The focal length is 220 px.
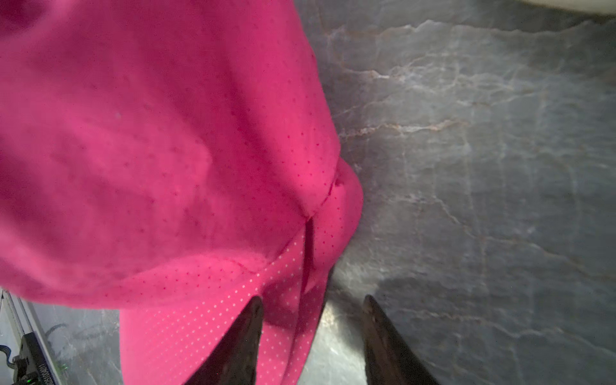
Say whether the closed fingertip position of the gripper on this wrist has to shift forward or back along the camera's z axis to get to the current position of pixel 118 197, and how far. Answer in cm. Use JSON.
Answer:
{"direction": "back", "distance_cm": 4.2}

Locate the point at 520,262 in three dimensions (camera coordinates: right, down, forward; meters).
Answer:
(0.075, 0.025, 0.077)

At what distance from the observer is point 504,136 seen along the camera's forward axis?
8.1cm

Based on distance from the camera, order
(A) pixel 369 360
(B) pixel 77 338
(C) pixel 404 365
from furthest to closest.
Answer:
(B) pixel 77 338, (A) pixel 369 360, (C) pixel 404 365

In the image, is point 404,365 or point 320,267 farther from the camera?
point 320,267

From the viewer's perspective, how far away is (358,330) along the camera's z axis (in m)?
0.102

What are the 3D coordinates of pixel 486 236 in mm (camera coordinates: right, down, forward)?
(67, 17, 82)

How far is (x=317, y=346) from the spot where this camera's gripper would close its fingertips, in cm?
3.1

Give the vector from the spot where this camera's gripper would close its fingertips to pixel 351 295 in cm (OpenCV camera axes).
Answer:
(2.0, -0.2, 0.9)

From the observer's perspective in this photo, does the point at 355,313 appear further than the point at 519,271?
Yes

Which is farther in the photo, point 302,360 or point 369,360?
point 302,360

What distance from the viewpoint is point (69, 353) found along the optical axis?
0.267m

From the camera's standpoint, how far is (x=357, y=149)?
0.107m

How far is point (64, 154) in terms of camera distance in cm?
4.8

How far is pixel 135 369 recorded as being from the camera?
0.149 m

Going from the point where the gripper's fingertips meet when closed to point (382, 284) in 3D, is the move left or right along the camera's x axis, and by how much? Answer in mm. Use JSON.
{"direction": "right", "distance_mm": 33}

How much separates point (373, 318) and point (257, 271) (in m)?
0.056

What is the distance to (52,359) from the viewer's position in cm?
29.3

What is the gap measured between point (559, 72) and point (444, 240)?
0.066m

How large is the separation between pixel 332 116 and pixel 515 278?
97mm

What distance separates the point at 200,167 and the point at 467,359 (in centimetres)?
11.6

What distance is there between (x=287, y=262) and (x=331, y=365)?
54 mm

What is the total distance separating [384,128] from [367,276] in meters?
0.065

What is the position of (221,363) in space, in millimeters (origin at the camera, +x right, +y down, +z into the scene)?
(-25, 46, 60)

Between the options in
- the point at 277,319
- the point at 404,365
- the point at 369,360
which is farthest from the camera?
the point at 277,319

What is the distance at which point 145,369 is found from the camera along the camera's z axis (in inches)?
5.70

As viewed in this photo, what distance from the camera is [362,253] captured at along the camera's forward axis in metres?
0.103
